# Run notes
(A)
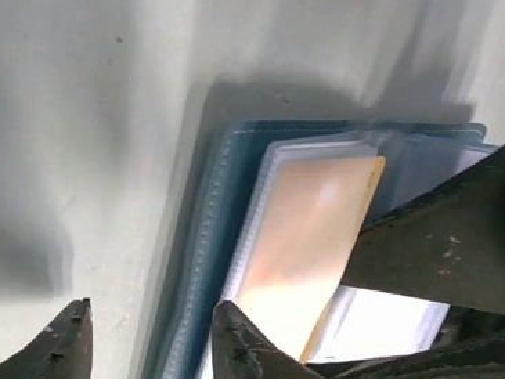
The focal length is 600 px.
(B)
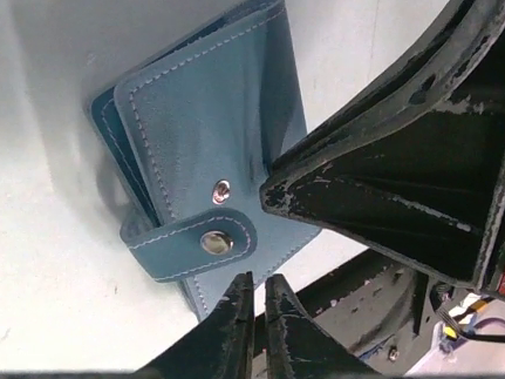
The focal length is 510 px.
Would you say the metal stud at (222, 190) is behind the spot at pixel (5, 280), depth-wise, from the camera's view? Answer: Yes
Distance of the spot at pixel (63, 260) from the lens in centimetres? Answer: 16
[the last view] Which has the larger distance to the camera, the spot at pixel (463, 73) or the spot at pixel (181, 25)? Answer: spot at pixel (181, 25)
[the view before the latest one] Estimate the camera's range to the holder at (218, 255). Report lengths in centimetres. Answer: 17
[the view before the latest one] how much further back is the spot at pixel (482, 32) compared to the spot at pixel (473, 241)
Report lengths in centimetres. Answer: 4
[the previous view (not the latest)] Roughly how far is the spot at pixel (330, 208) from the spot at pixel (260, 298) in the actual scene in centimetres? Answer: 4
